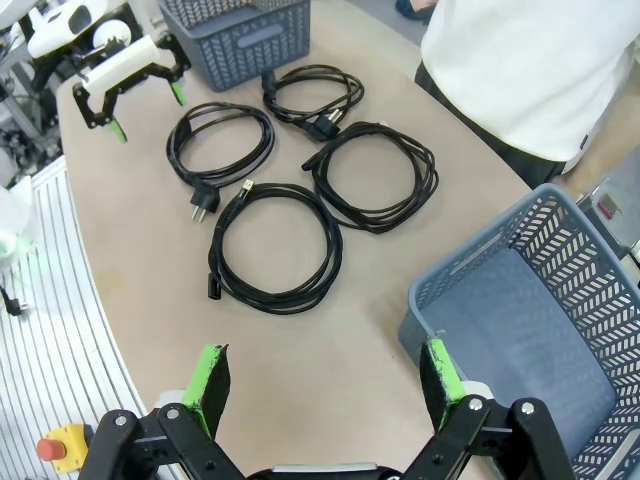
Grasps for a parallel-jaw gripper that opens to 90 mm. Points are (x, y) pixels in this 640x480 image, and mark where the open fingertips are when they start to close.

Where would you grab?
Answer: [[166, 171], [190, 160]]

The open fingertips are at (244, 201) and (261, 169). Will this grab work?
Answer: No

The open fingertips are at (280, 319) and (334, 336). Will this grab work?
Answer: No

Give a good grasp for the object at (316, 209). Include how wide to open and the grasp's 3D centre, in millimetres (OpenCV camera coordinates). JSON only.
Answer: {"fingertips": [[315, 233], [344, 223]], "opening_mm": 38, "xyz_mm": [12, -24, 452]}

